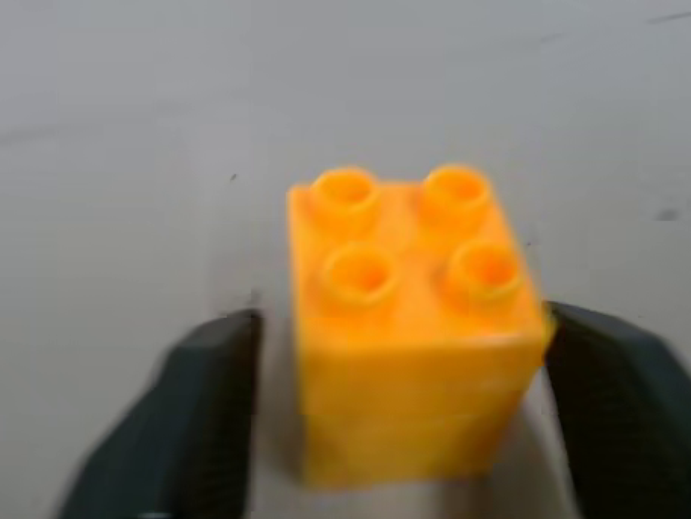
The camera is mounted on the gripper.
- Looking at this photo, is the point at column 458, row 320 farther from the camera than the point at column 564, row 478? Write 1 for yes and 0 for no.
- 0
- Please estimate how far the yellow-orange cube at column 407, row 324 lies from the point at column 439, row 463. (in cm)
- 3.2 centimetres
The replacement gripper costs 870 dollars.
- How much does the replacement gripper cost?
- The replacement gripper costs 870 dollars.
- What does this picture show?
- A yellow-orange toy building block with four round studs on top sits on a grey surface between two dark gripper fingers.
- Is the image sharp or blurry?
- Somewhat blurry
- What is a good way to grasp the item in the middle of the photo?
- Grip it by opposite flat sides
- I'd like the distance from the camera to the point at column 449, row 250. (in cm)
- 8.5 centimetres
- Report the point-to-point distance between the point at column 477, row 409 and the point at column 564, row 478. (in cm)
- 2.7 centimetres
